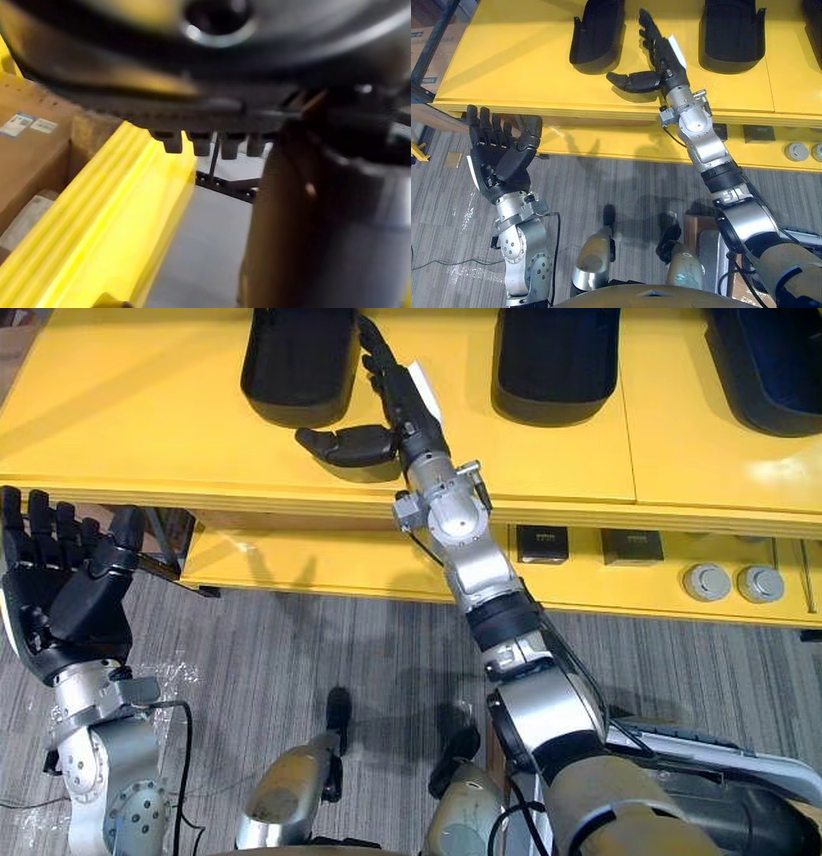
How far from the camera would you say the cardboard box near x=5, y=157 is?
41.9 cm
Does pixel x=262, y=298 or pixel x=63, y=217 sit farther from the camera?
pixel x=63, y=217
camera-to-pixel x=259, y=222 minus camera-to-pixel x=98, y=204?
-15.9 cm
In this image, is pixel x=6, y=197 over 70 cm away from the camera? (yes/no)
no
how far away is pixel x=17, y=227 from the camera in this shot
36.5 cm
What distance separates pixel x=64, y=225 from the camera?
20.3 cm
